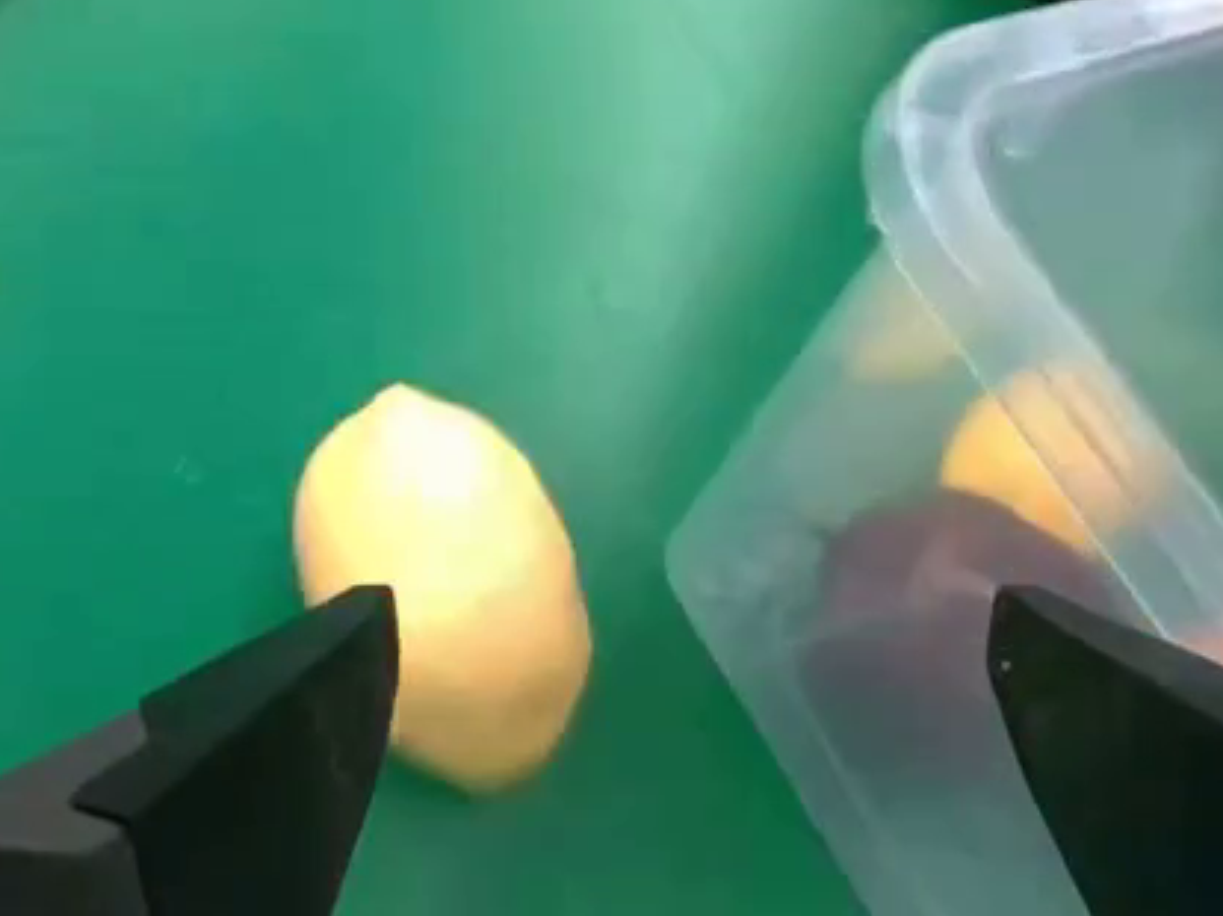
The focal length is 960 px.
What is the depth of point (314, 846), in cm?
8.4
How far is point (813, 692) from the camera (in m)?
0.223
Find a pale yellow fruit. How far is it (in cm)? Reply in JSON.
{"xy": [423, 506], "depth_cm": 18.5}
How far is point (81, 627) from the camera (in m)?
0.205
